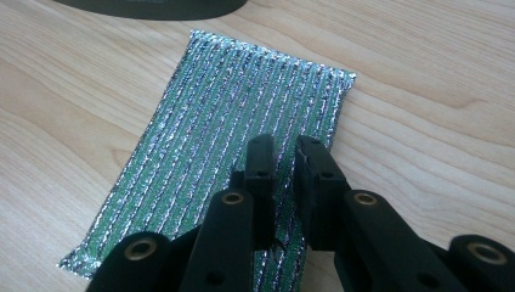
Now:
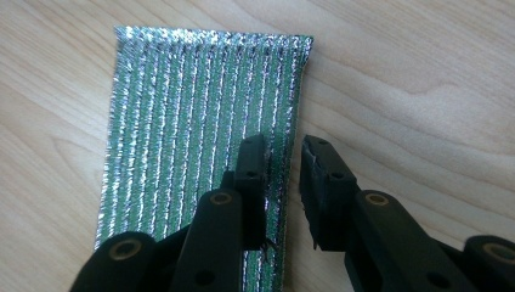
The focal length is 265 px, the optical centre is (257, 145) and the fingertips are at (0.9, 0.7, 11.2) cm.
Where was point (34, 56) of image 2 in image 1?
[106, 77]
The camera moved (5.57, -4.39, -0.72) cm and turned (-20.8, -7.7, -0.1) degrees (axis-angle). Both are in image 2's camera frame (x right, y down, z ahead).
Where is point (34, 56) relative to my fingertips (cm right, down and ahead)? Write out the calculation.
Same point in image 1: (106, 77)
Lens distortion: small
Without the rotation = (106, 77) rotated by (20.8, 7.7, 0.1) degrees = (129, -32)
Shift in x = 129 - 34 = 95 px
Pixels from centre = 129 - 257 = -128 px
Depth = (focal length * move right - pixels from centre * move ahead) / shift = (265 * 5.57 - (-128) * (-0.72)) / 95 = (1476.05 - 92.16) / 95 = 1383.89 / 95 = 14.6 cm
Right of the camera = (x - centre x) * depth / focal length = (34 - 257) * 14.6 / 265 = -12.3 cm
Down from the camera = (y - centre y) * depth / focal length = (56 - 145) * 14.6 / 265 = -4.9 cm
From the fingertips = (right, down, depth) - fingertips = (-12.3, -4.9, 14.6) - (0.9, 0.7, 11.2) = (-13.2, -5.6, 3.4) cm
Between the fingers? no
